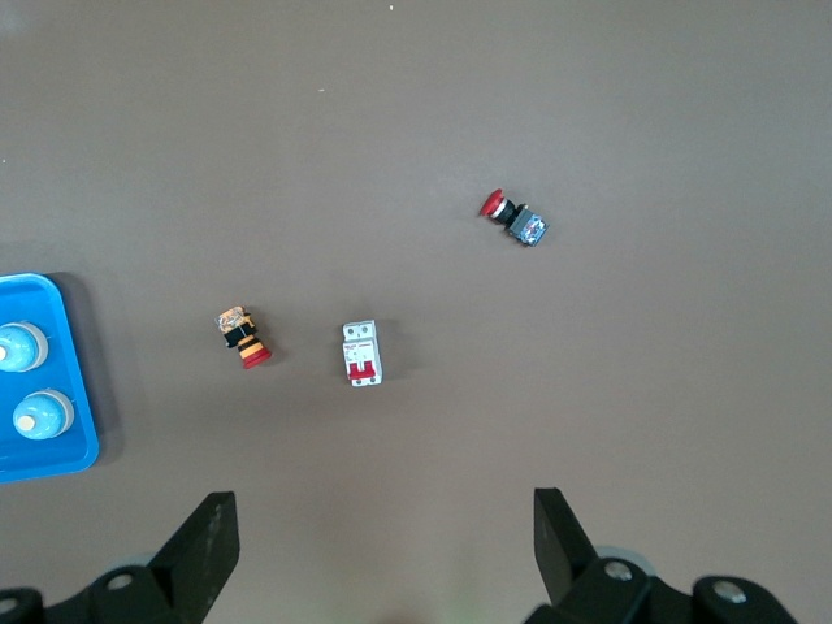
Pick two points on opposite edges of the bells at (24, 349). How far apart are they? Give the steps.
Actual span: about 6.3 cm
Edges: (24, 323), (24, 372)
Apparent span = 372 - 323 = 49 px
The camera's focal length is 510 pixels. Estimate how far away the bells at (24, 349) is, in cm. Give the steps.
Distance = focal length * actual span / apparent span = 510 * 6.3 / 49 = 65.6 cm
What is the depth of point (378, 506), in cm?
69.5
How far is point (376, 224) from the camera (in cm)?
63.9
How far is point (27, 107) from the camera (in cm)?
61.4
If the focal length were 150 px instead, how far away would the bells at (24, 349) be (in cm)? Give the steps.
Distance = focal length * actual span / apparent span = 150 * 6.3 / 49 = 19.3 cm
